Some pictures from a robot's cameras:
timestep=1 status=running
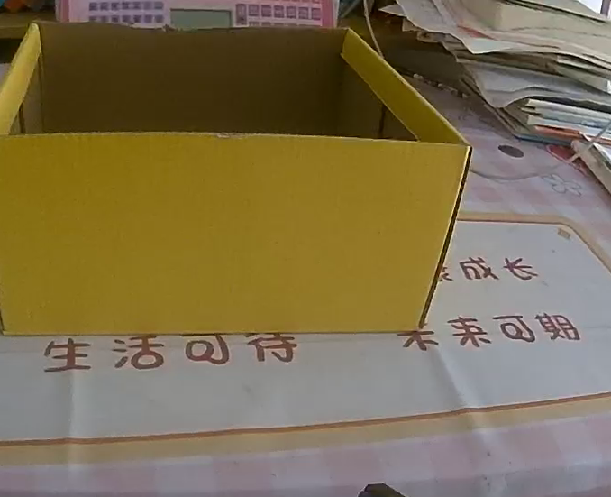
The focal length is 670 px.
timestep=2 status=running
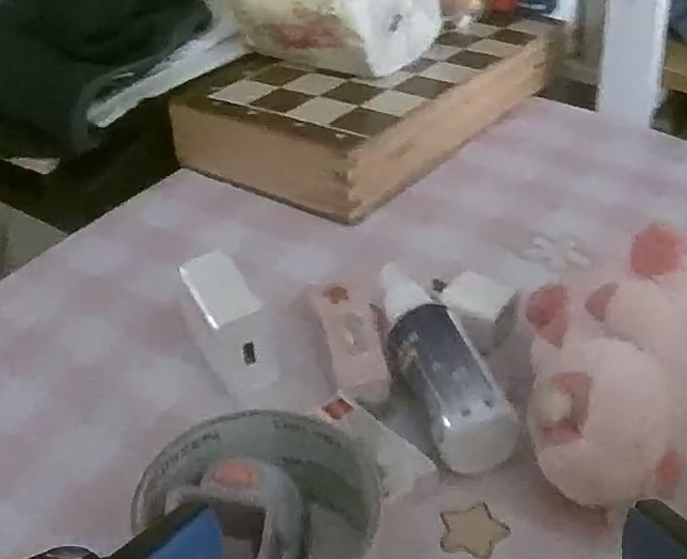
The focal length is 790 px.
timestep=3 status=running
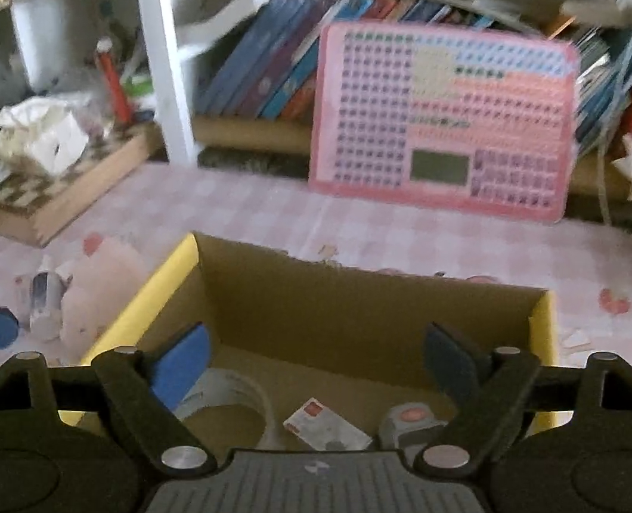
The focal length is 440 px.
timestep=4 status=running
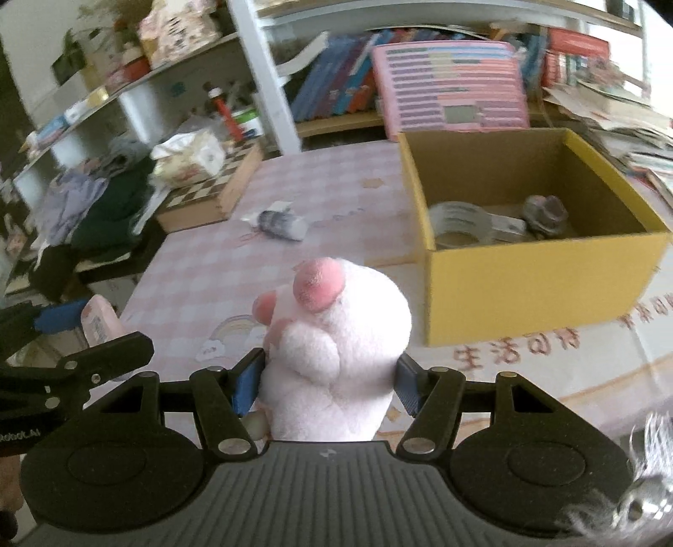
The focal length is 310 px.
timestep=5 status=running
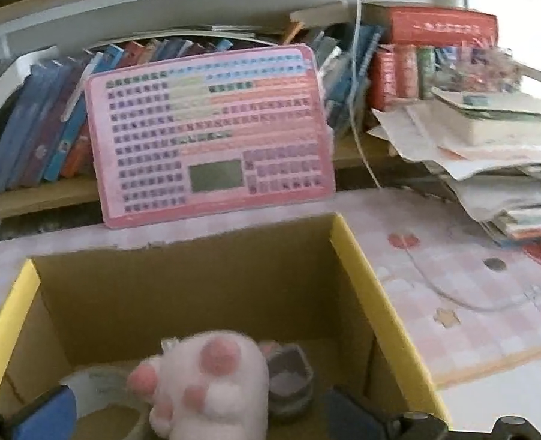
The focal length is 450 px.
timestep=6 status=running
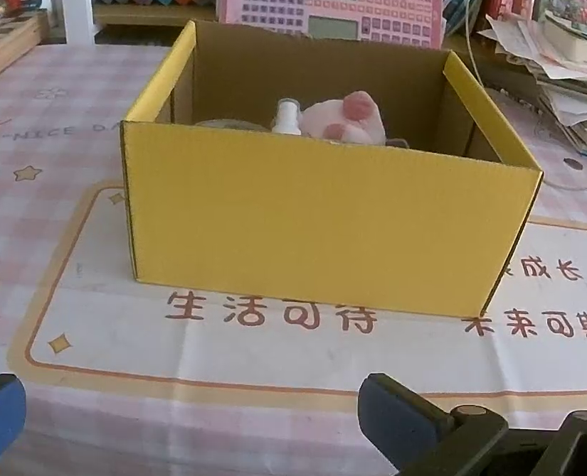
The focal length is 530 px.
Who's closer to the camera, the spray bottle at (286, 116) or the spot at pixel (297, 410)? The spot at pixel (297, 410).
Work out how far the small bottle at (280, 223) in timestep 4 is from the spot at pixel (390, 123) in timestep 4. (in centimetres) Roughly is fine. Roughly 35 cm.
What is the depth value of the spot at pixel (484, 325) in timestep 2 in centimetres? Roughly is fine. Roughly 35 cm.
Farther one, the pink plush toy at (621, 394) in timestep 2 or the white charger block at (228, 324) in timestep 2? The white charger block.
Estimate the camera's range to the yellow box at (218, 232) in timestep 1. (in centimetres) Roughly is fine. Roughly 33 cm.
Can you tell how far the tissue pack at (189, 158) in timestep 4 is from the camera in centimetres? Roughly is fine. Roughly 51 cm.
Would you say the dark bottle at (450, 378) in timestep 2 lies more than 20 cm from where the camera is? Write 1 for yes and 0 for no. 1
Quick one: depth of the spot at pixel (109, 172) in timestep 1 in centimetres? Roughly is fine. Roughly 30 cm.
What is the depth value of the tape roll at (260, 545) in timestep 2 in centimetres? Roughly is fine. Roughly 24 cm.
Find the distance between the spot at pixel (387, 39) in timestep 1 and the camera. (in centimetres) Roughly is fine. Roughly 80 cm.
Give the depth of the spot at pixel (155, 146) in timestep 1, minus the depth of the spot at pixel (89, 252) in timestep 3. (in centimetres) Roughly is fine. -6 cm.
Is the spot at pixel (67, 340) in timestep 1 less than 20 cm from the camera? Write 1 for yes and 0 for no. 0
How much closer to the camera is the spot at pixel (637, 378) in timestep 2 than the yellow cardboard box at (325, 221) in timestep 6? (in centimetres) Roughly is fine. 5 cm.
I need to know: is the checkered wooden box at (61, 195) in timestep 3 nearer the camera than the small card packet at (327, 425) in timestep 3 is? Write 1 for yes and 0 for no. 0
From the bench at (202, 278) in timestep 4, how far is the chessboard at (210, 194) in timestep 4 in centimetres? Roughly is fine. Roughly 17 cm.
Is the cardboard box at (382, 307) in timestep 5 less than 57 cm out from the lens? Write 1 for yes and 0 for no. 1
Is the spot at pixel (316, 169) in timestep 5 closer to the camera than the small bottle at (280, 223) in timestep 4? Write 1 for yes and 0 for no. 0
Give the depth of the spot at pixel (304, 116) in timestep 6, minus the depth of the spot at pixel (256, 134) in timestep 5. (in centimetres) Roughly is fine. -19 cm.
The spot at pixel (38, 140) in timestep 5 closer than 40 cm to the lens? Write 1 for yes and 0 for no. 0
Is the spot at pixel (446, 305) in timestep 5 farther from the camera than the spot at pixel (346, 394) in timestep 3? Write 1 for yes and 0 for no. 1
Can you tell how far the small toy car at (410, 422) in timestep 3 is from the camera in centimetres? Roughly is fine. Roughly 26 cm.
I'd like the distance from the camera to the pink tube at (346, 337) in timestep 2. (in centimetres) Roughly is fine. Roughly 35 cm.
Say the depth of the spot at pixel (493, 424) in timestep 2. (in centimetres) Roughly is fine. Roughly 29 cm.
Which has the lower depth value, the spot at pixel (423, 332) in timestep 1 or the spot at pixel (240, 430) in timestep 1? The spot at pixel (240, 430) in timestep 1.
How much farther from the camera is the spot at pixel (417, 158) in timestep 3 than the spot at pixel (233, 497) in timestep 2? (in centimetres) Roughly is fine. 26 cm.
